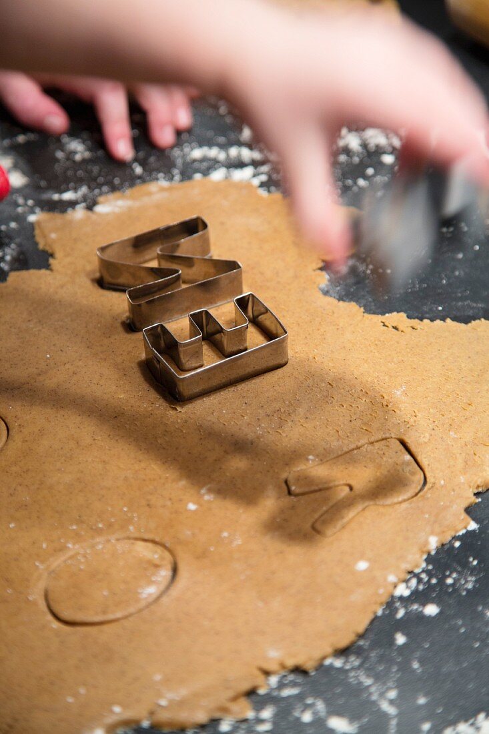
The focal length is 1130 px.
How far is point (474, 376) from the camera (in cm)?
32.0
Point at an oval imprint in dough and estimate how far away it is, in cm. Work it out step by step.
Pixel: (108, 580)
Endpoints: (46, 600), (174, 560)
Span in the image = √((174 - 46)² + (600 - 560)²) = 134 px
Physical span ≈ 3.2 cm
Distance = focal length × physical span / span in the image = 1130 × 3.2 / 134 = 27.0 cm
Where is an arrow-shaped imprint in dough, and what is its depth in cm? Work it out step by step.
Pixel: (359, 481)
Endpoints: (291, 494), (417, 463)
Span in the image = √((417 - 291)² + (494 - 463)²) = 130 px
Physical span ≈ 3.4 cm
Distance = focal length × physical span / span in the image = 1130 × 3.4 / 130 = 29.6 cm
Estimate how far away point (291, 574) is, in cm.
27.4
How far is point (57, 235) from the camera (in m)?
0.386
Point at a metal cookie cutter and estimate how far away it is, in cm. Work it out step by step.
Pixel: (227, 341)
Endpoints: (148, 366), (286, 331)
Span in the image = √((286 - 148)² + (366 - 331)²) = 142 px
Physical span ≈ 4.0 cm
Distance = focal length × physical span / span in the image = 1130 × 4.0 / 142 = 31.8 cm
